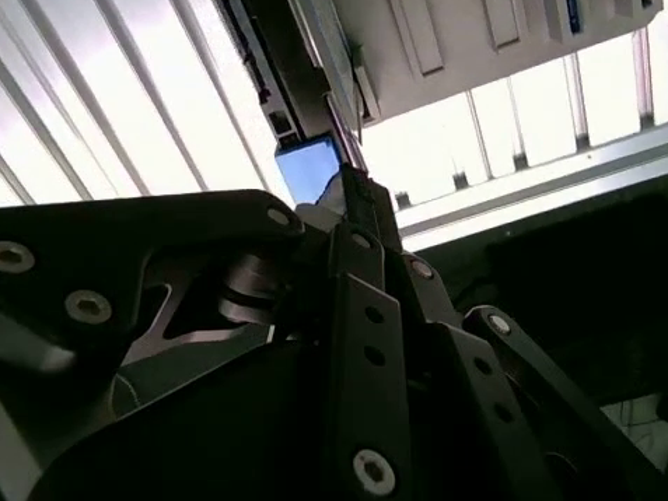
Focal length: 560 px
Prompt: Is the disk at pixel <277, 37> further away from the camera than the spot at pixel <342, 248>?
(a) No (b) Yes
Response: b

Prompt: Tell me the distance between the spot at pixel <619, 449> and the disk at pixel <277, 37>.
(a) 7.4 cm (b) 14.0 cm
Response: b

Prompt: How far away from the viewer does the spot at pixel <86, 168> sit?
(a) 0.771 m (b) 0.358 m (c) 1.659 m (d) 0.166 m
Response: b

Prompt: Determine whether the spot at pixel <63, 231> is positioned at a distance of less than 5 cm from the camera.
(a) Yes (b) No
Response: b

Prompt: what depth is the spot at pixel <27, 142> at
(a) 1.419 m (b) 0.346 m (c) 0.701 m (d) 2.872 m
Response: b

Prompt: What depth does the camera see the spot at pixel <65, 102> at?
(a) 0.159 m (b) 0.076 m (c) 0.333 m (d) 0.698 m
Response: c

